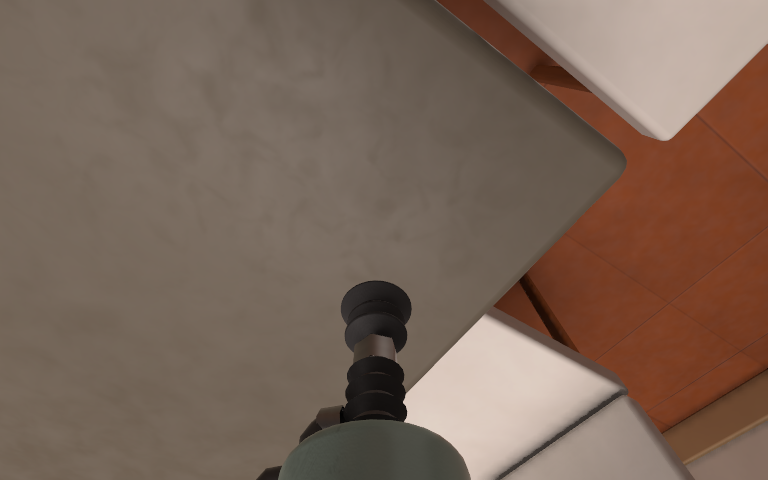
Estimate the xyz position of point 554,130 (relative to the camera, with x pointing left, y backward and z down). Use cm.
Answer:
(-11.3, -22.9, -7.2)

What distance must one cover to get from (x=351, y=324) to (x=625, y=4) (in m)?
0.526

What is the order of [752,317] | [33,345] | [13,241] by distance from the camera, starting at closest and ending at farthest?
[13,241]
[33,345]
[752,317]

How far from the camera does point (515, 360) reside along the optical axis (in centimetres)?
70.0

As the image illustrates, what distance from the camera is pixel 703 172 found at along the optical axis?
1.016 meters

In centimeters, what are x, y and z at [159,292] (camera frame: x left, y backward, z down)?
(18.7, -28.9, 4.4)

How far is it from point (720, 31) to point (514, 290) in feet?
2.944

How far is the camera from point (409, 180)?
0.803ft

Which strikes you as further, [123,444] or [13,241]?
[123,444]

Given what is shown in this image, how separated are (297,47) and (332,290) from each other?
0.178 m

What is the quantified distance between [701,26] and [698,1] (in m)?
0.029

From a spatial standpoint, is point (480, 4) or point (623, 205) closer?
point (480, 4)

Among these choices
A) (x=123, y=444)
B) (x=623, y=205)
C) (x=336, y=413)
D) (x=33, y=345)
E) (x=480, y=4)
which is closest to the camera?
(x=336, y=413)

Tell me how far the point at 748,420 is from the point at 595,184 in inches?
74.50

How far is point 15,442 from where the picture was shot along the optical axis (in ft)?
1.261

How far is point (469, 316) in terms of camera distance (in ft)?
1.001

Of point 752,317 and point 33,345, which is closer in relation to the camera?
point 33,345

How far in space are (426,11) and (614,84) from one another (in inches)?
15.23

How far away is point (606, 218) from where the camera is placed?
1083 mm

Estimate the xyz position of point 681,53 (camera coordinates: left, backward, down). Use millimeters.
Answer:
(-377, -440, -236)

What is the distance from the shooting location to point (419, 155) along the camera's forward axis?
0.236 m

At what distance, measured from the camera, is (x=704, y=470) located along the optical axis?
144.3 cm

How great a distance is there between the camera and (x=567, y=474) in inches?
29.49
